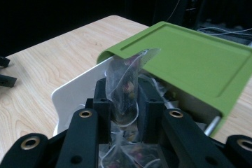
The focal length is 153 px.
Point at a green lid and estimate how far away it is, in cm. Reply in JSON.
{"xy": [196, 59], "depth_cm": 17.6}
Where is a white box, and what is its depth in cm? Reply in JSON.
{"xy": [74, 92], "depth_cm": 18.7}
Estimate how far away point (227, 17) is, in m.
1.647
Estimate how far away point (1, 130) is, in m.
0.266
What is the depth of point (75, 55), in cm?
42.6
